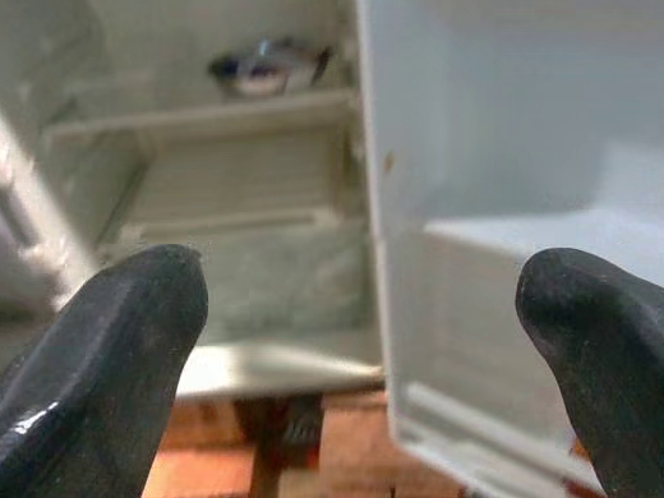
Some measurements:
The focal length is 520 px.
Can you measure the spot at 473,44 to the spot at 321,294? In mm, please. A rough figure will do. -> 503
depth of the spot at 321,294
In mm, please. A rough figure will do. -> 801
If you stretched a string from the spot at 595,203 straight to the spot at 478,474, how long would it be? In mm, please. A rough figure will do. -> 341
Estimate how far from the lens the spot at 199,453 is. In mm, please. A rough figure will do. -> 900
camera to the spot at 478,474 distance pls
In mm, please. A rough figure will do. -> 580
